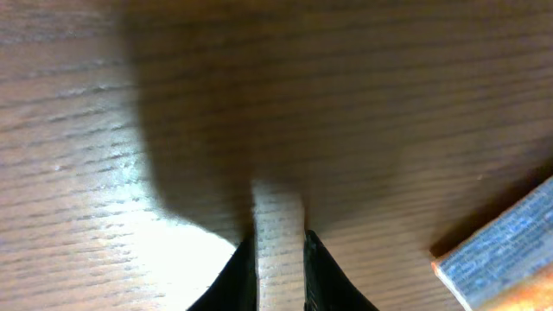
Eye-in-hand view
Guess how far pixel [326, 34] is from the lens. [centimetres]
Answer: Approximately 6.9 cm.
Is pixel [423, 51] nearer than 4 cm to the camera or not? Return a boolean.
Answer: False
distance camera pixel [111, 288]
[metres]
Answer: Approximately 0.095 m.
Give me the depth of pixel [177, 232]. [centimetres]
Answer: Approximately 8.9 cm.
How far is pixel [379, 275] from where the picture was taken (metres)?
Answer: Approximately 0.114 m.
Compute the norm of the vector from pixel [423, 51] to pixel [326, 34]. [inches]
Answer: Approximately 1.1 in.
